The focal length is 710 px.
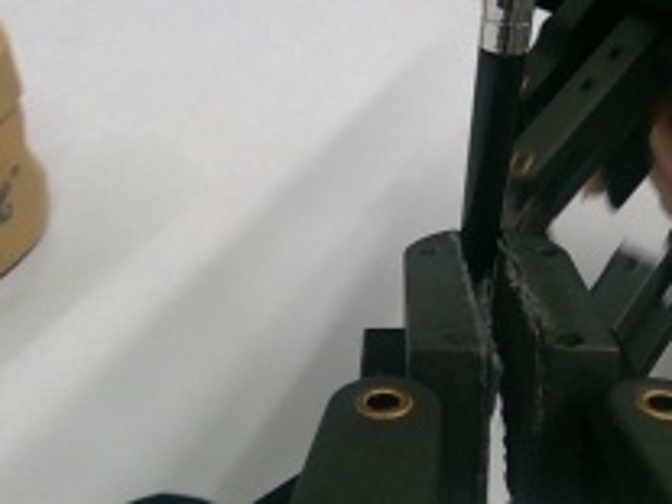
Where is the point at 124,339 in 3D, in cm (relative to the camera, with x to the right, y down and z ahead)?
(-7.0, 2.9, 24.7)

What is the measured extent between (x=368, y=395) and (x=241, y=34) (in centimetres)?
35.1

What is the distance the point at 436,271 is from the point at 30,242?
0.670 feet

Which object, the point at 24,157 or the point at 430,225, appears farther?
the point at 430,225

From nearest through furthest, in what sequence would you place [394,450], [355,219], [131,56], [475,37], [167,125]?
[394,450]
[355,219]
[167,125]
[131,56]
[475,37]

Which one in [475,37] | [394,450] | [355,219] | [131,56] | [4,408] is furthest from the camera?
[475,37]

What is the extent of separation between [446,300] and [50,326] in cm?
19.3

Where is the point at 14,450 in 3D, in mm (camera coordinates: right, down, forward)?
(-93, 58, 218)

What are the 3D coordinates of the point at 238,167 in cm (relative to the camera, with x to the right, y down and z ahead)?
(-4.1, -3.7, 31.5)

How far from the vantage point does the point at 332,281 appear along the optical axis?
27.6 centimetres

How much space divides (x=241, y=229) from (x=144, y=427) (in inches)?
3.61

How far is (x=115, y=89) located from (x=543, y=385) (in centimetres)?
30.9

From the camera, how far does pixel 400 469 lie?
0.062m

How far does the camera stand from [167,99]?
34.4 centimetres

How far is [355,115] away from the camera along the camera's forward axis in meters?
0.353

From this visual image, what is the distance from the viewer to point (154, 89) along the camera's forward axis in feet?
1.143

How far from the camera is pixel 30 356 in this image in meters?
0.240

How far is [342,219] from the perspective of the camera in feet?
0.983

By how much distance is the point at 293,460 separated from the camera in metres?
0.224

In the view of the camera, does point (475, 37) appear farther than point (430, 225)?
Yes

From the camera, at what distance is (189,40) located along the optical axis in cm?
38.1

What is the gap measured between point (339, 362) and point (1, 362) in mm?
108

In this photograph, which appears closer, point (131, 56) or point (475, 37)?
point (131, 56)
